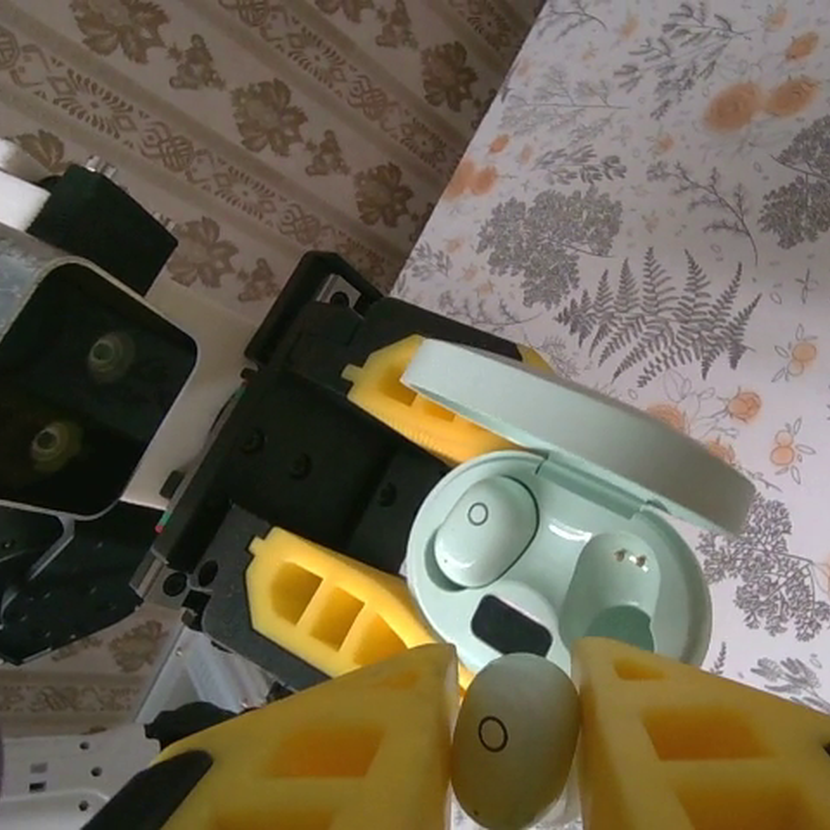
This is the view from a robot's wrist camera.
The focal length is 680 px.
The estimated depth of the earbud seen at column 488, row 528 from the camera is 12 cm.
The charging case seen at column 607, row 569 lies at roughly 12 cm from the camera.
